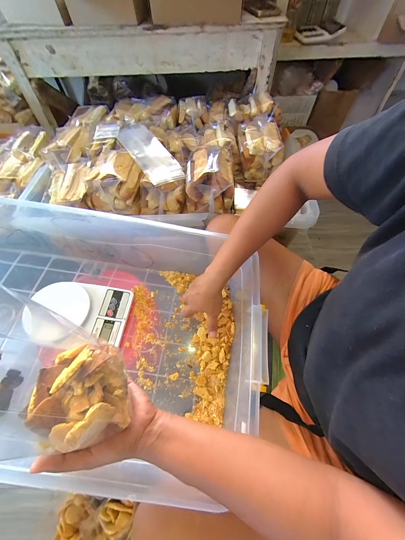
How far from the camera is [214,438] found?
0.265m

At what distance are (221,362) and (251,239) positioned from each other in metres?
0.281

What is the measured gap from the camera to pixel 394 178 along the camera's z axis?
195 mm

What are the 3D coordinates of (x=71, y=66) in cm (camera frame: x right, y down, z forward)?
(-43.3, -67.2, 71.6)

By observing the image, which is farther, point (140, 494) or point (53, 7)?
point (53, 7)

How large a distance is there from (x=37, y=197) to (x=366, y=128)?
802 millimetres

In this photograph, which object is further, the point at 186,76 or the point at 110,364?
the point at 186,76

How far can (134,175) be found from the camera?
55.5 cm

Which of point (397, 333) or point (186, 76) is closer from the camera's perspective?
point (397, 333)

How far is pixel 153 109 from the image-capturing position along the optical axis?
71.6 cm

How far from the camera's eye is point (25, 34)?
675 mm

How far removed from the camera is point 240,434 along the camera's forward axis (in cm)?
27.5

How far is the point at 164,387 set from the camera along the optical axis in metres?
0.463

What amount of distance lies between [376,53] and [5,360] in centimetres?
161.6

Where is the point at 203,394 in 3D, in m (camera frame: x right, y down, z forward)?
(0.001, 0.266, 0.461)

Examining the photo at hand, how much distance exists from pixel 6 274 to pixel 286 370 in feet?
2.394

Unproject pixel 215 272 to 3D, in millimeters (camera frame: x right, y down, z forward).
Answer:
(22, 5, 383)

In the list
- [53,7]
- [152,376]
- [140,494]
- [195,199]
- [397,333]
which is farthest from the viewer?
[53,7]

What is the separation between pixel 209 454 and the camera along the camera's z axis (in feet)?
0.825

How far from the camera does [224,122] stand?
2.269 feet

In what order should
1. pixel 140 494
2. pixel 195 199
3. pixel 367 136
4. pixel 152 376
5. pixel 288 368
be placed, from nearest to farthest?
pixel 367 136 < pixel 140 494 < pixel 288 368 < pixel 152 376 < pixel 195 199

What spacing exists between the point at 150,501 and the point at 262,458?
0.479 feet

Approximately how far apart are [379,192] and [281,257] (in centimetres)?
24.5
